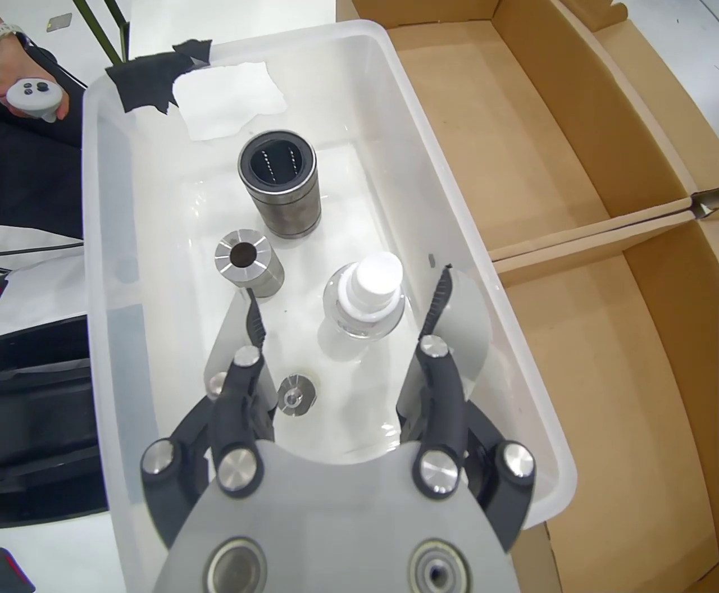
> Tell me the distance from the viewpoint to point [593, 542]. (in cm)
That's 18.0 cm.
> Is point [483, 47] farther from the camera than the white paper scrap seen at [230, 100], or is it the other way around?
Point [483, 47], I'd say.
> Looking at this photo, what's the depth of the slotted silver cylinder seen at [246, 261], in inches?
Depth: 7.2 in.
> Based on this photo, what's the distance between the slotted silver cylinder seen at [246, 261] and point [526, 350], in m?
I get 0.171 m.
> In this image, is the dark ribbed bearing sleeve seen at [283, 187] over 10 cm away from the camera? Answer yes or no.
yes
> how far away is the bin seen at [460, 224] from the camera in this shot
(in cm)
The bin seen at [460, 224] sits about 13.8 cm away.
